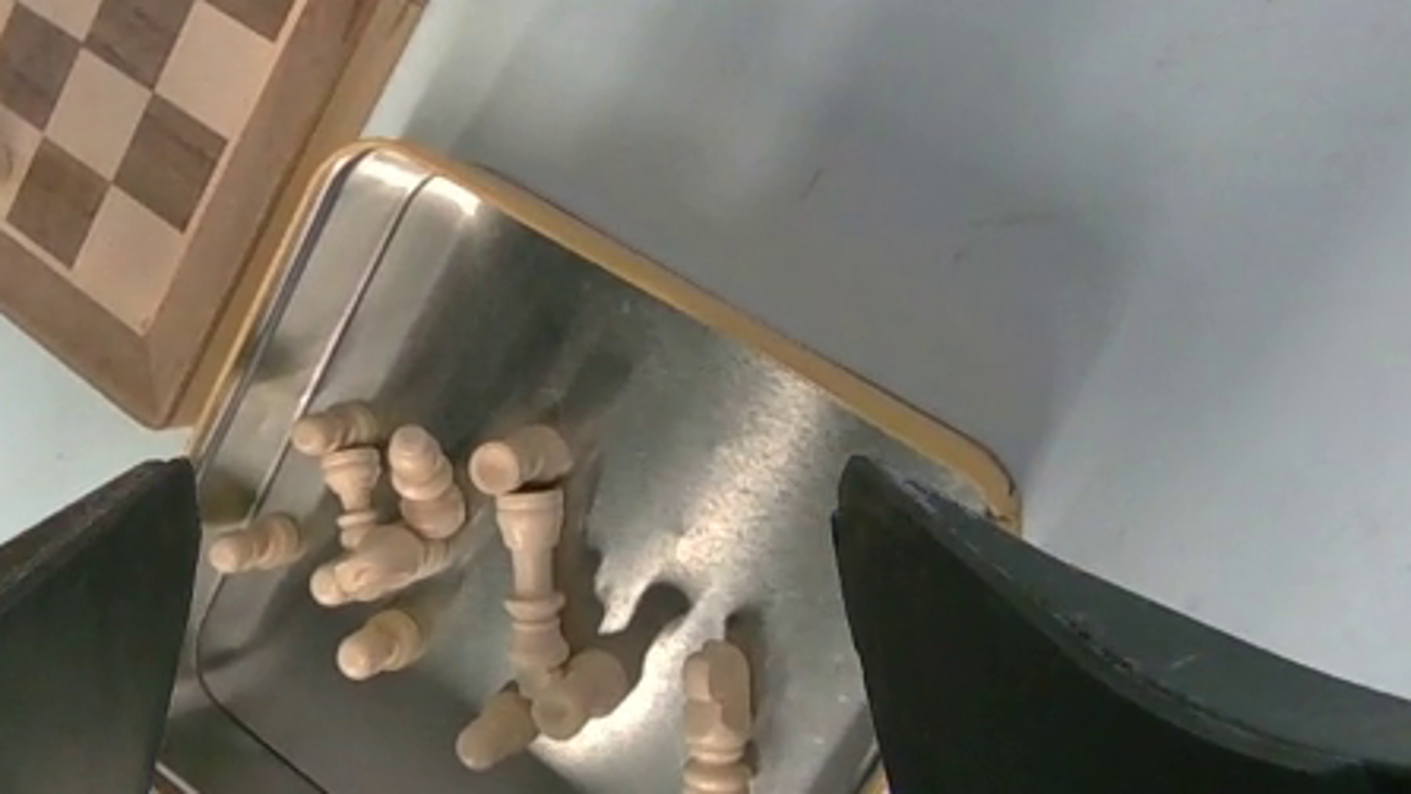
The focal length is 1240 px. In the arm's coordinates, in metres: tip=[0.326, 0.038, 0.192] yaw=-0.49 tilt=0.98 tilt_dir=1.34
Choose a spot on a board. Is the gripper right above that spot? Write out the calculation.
Board: pixel (77, 7)
Where the gripper would land: (766, 442)
Error right in the image ≈ -0.198 m
Error up in the image ≈ 0.127 m
Image right, in the arm's axes = (cos(yaw), sin(yaw)) = (cos(-0.49), sin(-0.49)) = (0.882, -0.471)
Image up, in the arm's axes = (-sin(yaw), cos(yaw)) = (0.471, 0.882)
Move = error right · image right + error up · image up = -0.198 · (0.882, -0.471) + 0.127 · (0.471, 0.882) = (-0.115, 0.205) m
New position = tip + move = (0.326, 0.038) + (-0.115, 0.205) = (0.211, 0.243) m
Length of the move = √((-0.115)² + 0.205²) = 0.235 m
Lined up (within 0.02 m)? 0.235 ≥ 0.02, so no
